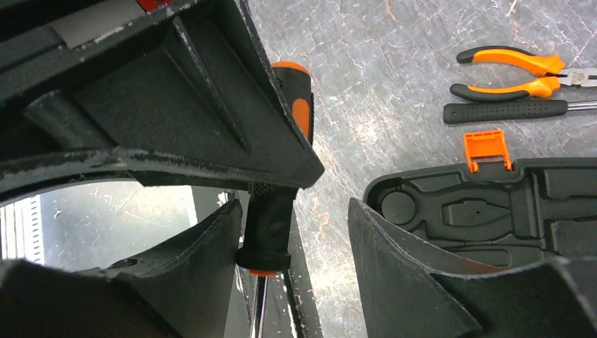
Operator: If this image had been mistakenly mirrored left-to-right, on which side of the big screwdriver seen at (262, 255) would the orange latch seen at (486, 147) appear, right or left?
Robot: left
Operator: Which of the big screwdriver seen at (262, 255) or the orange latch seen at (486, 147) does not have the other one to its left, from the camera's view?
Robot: the big screwdriver
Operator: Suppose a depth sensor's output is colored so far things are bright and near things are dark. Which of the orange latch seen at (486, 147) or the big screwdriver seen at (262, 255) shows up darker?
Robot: the big screwdriver
